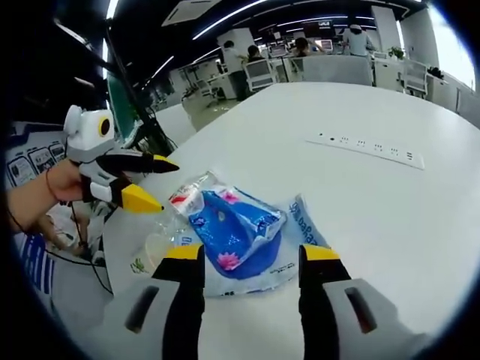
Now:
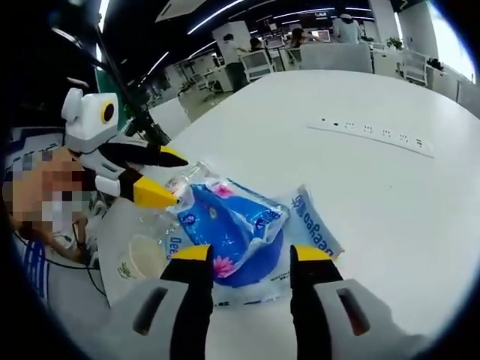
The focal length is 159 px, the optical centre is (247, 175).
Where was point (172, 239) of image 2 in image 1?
[184, 239]
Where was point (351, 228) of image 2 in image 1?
[339, 231]
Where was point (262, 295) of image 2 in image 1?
[262, 285]
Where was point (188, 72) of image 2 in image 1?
[192, 77]
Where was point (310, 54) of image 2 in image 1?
[312, 65]
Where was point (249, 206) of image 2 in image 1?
[252, 211]
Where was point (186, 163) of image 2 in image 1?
moved
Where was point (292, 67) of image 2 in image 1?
[295, 77]
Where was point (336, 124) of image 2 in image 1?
[332, 138]
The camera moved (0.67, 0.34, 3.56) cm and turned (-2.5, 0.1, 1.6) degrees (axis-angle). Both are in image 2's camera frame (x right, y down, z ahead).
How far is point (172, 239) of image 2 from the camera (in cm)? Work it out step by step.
Same point in image 1: (184, 239)
Lens distortion: too large to triangulate
Depth ≈ 19.5 cm
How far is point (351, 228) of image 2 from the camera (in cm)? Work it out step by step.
Same point in image 1: (339, 231)
Lens distortion: too large to triangulate
Depth ≈ 14.5 cm
